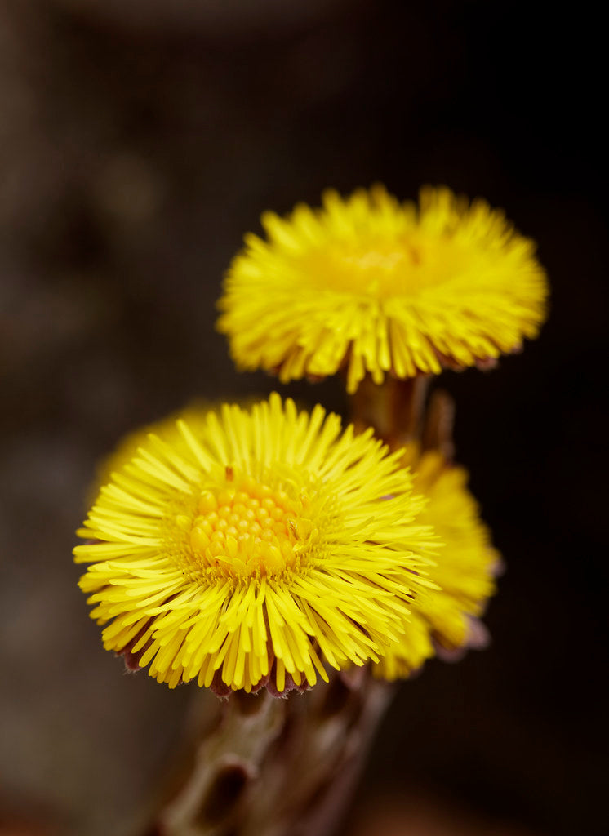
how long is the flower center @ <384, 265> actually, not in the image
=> 1.3 cm
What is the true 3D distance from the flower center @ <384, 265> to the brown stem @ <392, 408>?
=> 1.2 cm
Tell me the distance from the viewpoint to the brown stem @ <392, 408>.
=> 8.5 cm
